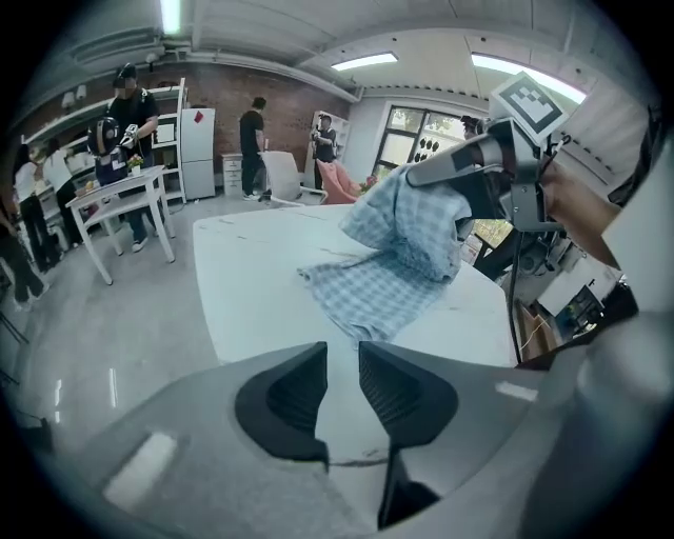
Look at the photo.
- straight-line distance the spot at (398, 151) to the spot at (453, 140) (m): 1.32
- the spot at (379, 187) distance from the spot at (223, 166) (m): 3.31
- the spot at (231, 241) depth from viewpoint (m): 0.29
